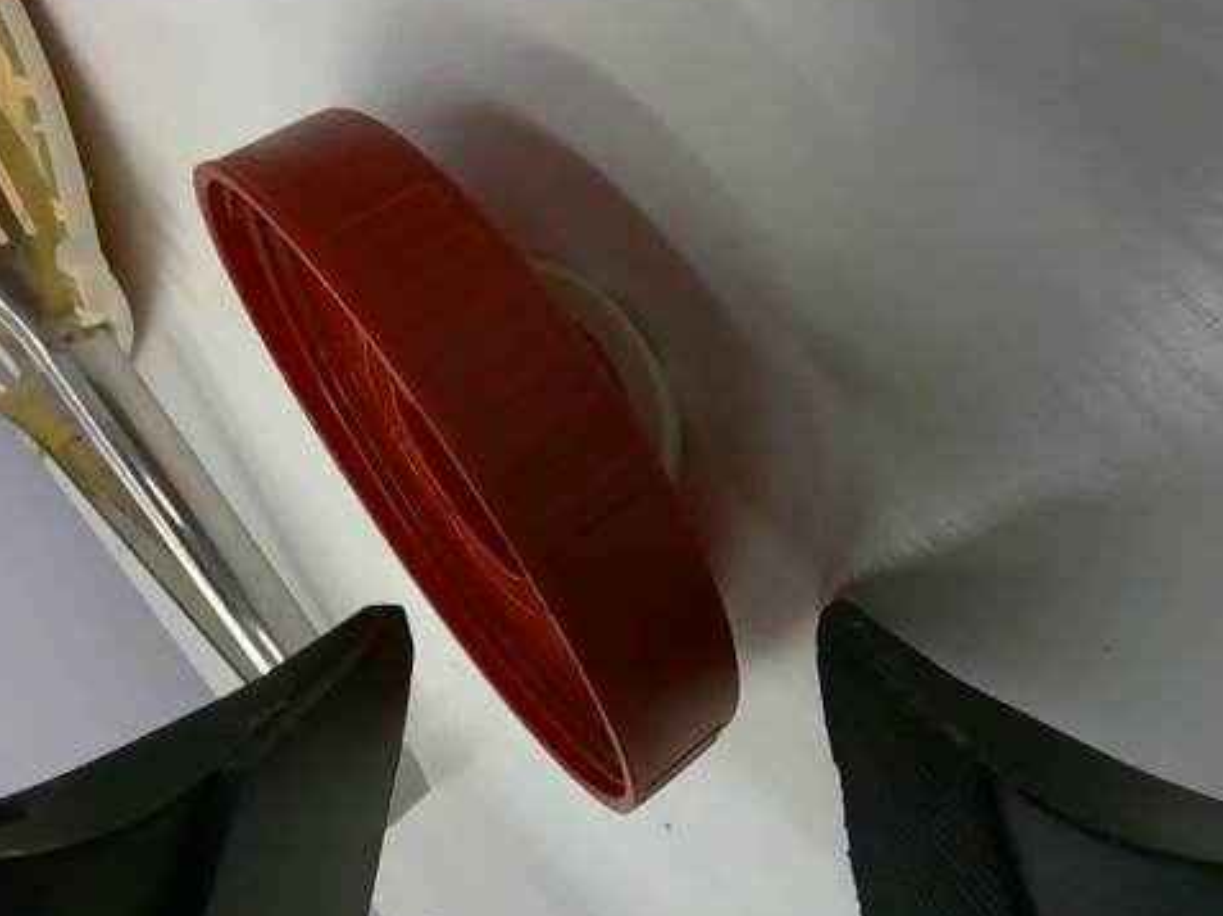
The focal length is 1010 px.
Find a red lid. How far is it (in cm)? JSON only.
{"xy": [475, 419], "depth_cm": 10.6}
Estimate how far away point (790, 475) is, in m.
0.140
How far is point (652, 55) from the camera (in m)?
0.121
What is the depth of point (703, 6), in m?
0.112
